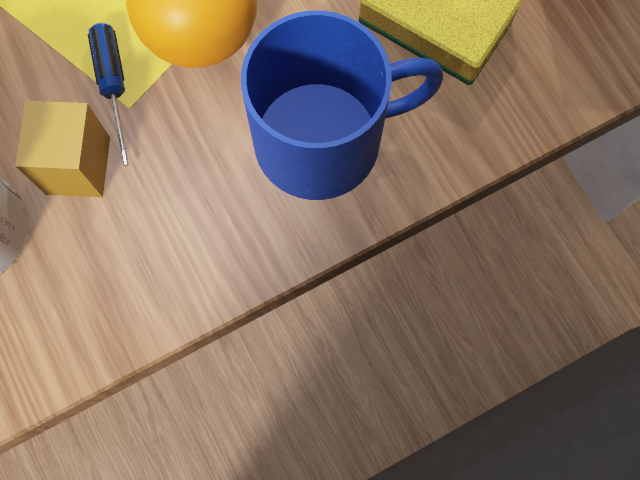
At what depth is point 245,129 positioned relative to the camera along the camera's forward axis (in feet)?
1.688

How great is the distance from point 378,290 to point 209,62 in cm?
65.7

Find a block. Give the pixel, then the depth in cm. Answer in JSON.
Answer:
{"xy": [63, 148], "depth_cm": 45.5}

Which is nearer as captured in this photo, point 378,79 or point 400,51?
point 378,79

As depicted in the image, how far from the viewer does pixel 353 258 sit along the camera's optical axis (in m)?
0.494

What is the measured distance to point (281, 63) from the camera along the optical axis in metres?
0.477

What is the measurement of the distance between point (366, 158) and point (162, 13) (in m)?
0.147

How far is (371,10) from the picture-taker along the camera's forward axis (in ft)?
1.676

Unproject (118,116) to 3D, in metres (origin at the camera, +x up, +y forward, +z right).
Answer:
(0.079, 0.505, -0.130)

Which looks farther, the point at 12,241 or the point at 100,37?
the point at 100,37

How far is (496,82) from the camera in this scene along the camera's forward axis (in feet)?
1.718

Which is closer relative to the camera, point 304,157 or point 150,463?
point 304,157

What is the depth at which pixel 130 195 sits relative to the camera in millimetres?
503

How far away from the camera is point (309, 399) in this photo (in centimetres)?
106.6

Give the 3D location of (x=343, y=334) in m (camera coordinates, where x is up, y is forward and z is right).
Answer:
(-0.131, 1.089, 0.033)

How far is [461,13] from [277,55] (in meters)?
0.129

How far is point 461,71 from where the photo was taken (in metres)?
0.511

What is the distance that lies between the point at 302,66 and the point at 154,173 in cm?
11.7
